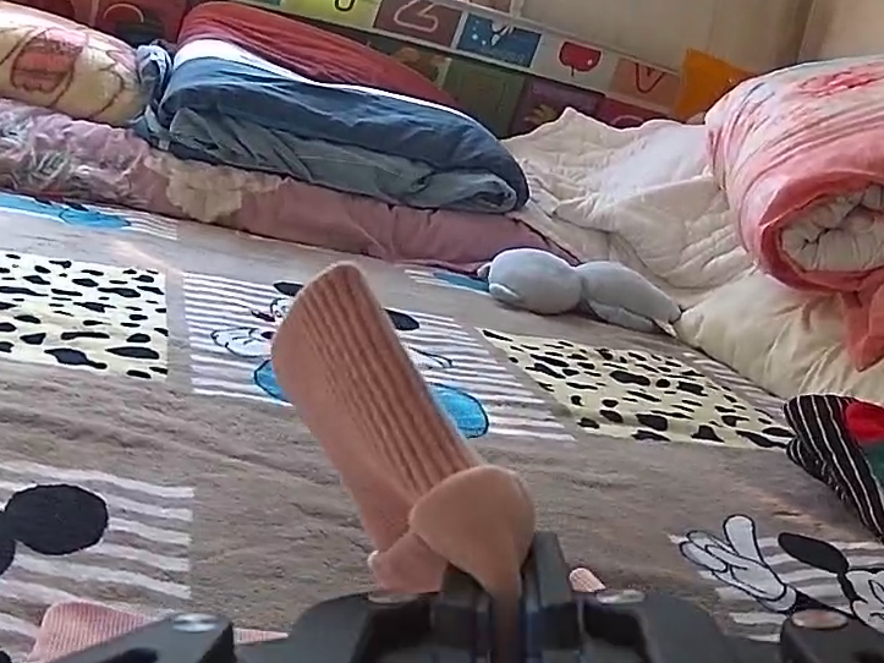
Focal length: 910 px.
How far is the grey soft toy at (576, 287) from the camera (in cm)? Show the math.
Physical size ≈ 26.3 cm
Opposite edges: (480, 271), (676, 304)
Size in pixels = √((676 - 480)² + (304 - 271)²) = 199 px
Depth = focal length · physical size / size in pixels = 910 · 26.3 / 199 = 120.3 cm
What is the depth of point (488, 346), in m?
0.927
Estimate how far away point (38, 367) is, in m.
0.571
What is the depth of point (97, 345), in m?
0.644
